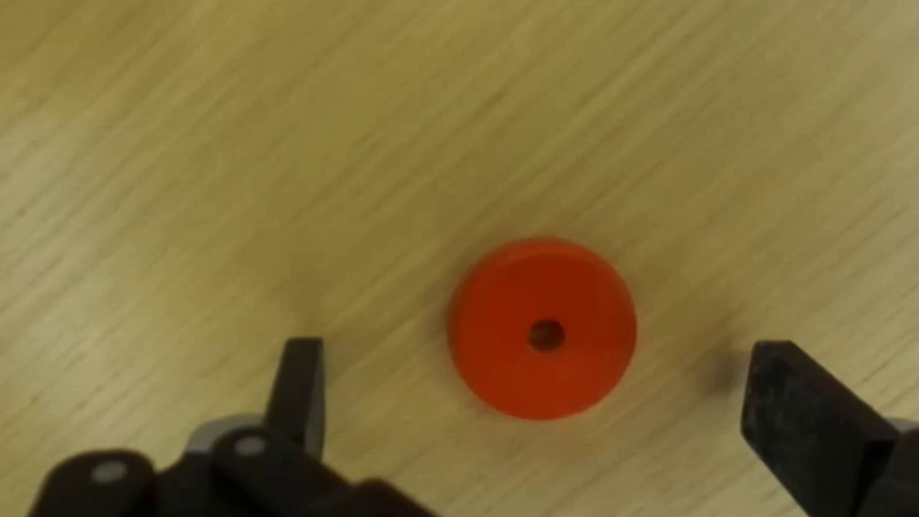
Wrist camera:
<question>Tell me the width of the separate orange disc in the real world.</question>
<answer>about 37 millimetres</answer>
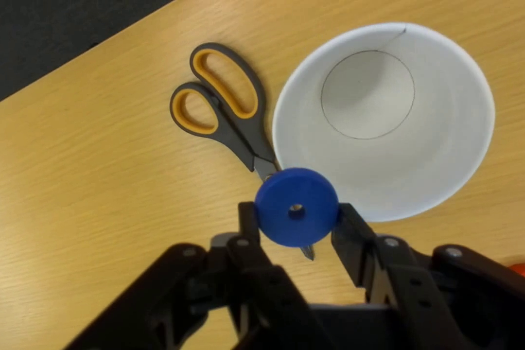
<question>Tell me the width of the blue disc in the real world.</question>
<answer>about 35 millimetres</answer>
